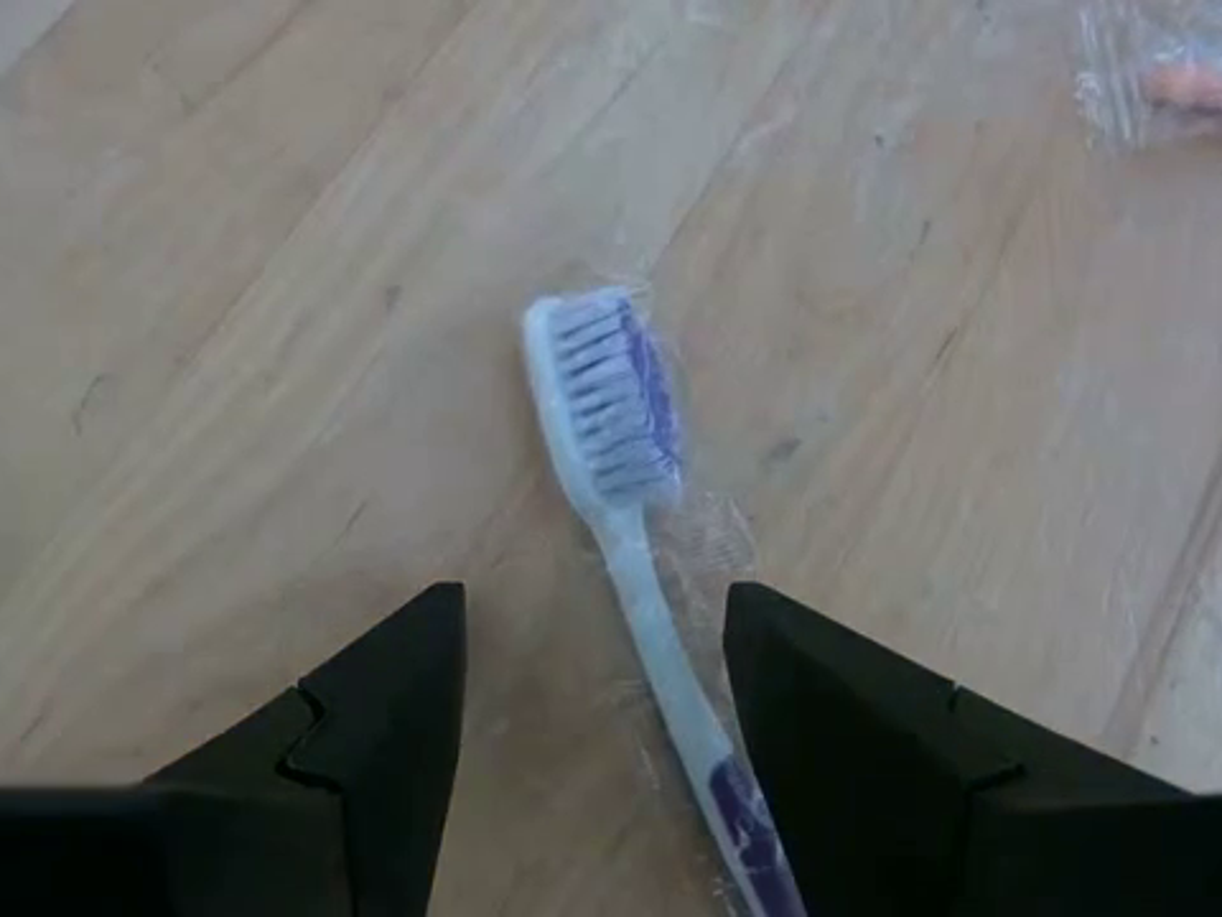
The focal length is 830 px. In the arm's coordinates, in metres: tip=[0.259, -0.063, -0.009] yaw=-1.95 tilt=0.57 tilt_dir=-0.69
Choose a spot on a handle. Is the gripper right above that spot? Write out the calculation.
Handle: pixel (693, 739)
Where the gripper would land: (585, 611)
Gap right in the image: about 0.014 m
Gap up in the image: about -0.017 m
Image right, in the arm's axes = (cos(yaw), sin(yaw)) = (cos(-1.95), sin(-1.95)) = (-0.370, -0.929)
Image up, in the arm's axes = (-sin(yaw), cos(yaw)) = (0.929, -0.370)
Move = gap right * image right + gap up * image up = 0.014 * (-0.370, -0.929) + (-0.017) * (0.929, -0.370) = (-0.021, -0.007) m
Goal = tip + move = (0.259, -0.063) + (-0.021, -0.007) = (0.238, -0.070) m
Length of the move = sqrt((-0.021)^2 + (-0.007)^2) = 0.022 m
Lined up (within 0.02 m)? 0.022 >= 0.02, so no
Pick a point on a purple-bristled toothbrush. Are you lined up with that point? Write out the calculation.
Purple-bristled toothbrush: pixel (617, 469)
Where the gripper would land: (585, 611)
Gap right in the image: about 0.003 m
Gap up in the image: about 0.019 m
Image right, in the arm's axes = (cos(yaw), sin(yaw)) = (cos(-1.95), sin(-1.95)) = (-0.370, -0.929)
Image up, in the arm's axes = (-sin(yaw), cos(yaw)) = (0.929, -0.370)
Move = gap right * image right + gap up * image up = 0.003 * (-0.370, -0.929) + 0.019 * (0.929, -0.370) = (0.017, -0.010) m
Goal = tip + move = (0.259, -0.063) + (0.017, -0.010) = (0.276, -0.073) m
Length of the move = sqrt(0.017^2 + (-0.010)^2) = 0.01972 m
Lined up (within 0.02 m)? 0.01972 < 0.02, so yes
